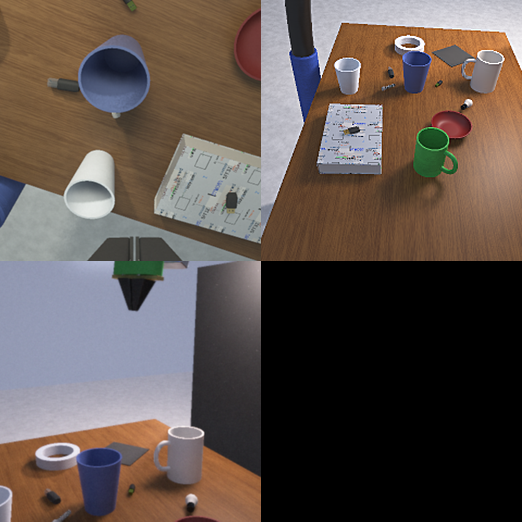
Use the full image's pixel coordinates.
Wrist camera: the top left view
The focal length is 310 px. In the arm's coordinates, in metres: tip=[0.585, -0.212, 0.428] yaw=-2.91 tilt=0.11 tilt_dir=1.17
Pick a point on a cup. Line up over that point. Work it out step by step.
Cup: pixel (115, 75)
Going straight down, the gripper lands at: (150, 22)
Gap right in the image ≈ -0.049 m
Gap up in the image ≈ -0.072 m
Image right, in the arm's axes = (cos(yaw), sin(yaw)) = (cos(-2.91), sin(-2.91)) = (-0.973, -0.230)
Image up, in the arm's axes = (-sin(yaw), cos(yaw)) = (0.230, -0.973)
Move = gap right × image right + gap up × image up = -0.049 × (-0.973, -0.230) + (-0.072) × (0.230, -0.973) = (0.031, 0.081) m
Target = tip + move = (0.585, -0.212) + (0.031, 0.081) = (0.616, -0.131) m
Distance to move = √(0.031² + 0.081²) = 0.087 m
Lined up to begin with (within 0.02 m)? 0.087 ≥ 0.02, so no
